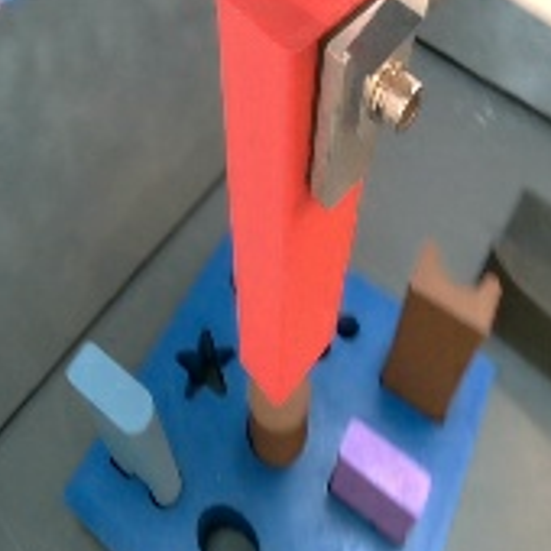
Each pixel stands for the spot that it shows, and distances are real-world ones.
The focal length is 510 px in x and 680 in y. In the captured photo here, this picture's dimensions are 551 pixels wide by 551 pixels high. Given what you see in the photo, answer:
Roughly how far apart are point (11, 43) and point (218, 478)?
30.9 cm

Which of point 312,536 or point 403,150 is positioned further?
point 403,150

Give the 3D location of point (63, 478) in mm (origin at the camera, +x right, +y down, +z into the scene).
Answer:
(-168, 120, 402)

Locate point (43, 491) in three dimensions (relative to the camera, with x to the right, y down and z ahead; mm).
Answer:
(-181, 126, 397)

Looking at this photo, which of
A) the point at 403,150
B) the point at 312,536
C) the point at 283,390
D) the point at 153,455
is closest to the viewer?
the point at 283,390

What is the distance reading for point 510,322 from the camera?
1.433 ft

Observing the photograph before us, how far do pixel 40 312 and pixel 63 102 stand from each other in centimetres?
13.8

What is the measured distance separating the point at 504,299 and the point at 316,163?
33.6 cm

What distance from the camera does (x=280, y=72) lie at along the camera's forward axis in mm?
125

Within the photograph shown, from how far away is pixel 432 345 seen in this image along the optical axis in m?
0.321

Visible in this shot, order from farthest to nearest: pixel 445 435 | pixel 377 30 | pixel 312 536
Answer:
1. pixel 445 435
2. pixel 312 536
3. pixel 377 30

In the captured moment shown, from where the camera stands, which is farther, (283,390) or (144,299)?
(144,299)

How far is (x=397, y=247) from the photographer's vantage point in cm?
49.7

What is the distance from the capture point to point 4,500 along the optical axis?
0.394m

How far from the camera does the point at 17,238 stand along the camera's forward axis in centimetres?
41.2

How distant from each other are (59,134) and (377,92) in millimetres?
378

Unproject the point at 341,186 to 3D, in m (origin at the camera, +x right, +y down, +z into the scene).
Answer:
(0.020, -0.020, 0.153)

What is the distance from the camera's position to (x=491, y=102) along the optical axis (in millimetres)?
584

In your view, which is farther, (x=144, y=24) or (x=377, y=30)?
(x=144, y=24)

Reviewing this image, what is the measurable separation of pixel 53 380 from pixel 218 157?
226 mm

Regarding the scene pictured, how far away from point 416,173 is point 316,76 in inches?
17.12

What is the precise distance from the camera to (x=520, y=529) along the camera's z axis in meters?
0.390

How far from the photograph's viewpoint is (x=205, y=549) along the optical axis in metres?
0.376
